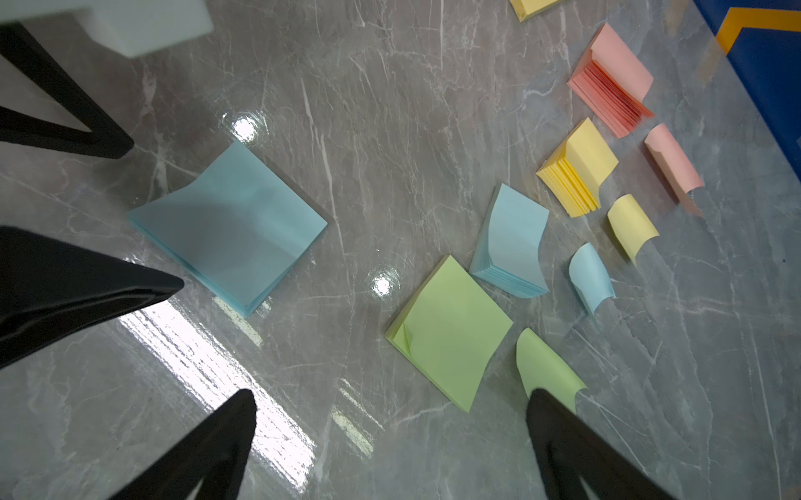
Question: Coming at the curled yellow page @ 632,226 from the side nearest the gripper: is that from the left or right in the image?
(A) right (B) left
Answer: B

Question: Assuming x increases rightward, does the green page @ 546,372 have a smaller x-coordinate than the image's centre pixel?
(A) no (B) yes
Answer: A

